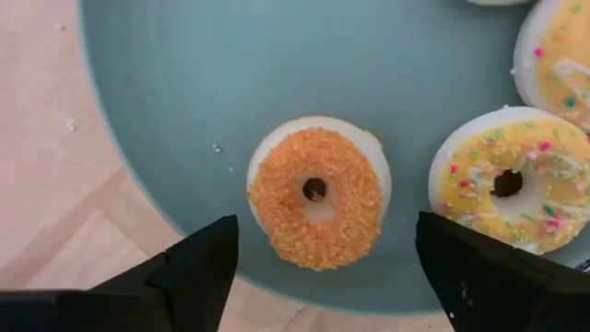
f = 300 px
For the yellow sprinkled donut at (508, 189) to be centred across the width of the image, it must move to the left.
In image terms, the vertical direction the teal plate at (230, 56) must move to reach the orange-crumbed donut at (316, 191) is down.
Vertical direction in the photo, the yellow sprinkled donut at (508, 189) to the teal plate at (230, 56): up.
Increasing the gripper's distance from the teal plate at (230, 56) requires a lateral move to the right.
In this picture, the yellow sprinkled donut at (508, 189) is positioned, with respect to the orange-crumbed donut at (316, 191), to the right.
